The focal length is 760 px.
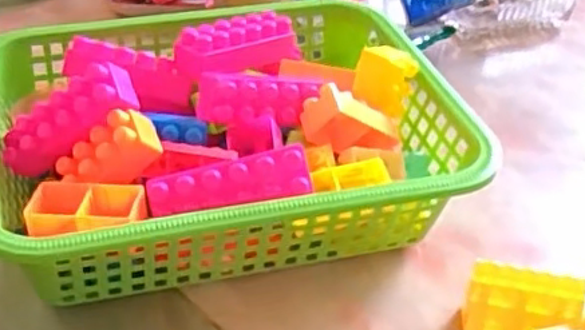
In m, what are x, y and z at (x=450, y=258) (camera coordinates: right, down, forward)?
(0.097, 0.058, 0.495)

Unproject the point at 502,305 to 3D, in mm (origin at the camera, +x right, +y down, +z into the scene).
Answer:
(115, 77, 445)

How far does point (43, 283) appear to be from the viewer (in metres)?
0.416

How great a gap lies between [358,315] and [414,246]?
68 mm

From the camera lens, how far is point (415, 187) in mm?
426

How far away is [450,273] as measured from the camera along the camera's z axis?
0.487 metres

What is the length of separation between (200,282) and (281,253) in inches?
2.01

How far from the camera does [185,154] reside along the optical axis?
44.7 cm

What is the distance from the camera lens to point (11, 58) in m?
0.506

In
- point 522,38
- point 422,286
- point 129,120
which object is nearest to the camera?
point 129,120

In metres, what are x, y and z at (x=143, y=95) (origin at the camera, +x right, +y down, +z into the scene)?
(-0.099, -0.046, 0.502)

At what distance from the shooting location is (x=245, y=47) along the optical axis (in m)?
0.512

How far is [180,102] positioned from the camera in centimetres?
50.7

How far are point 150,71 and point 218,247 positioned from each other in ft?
0.475

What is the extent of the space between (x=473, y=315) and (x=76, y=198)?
0.753 ft

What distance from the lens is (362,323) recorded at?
0.448m

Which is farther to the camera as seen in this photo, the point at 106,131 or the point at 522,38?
the point at 522,38

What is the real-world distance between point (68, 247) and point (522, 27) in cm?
50.3

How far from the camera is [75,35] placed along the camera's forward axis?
1.712 ft

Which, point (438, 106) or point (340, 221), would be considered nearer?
point (340, 221)

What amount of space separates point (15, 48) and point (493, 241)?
1.126 feet

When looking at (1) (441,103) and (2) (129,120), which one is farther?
(1) (441,103)

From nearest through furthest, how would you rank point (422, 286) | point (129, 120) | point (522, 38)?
1. point (129, 120)
2. point (422, 286)
3. point (522, 38)
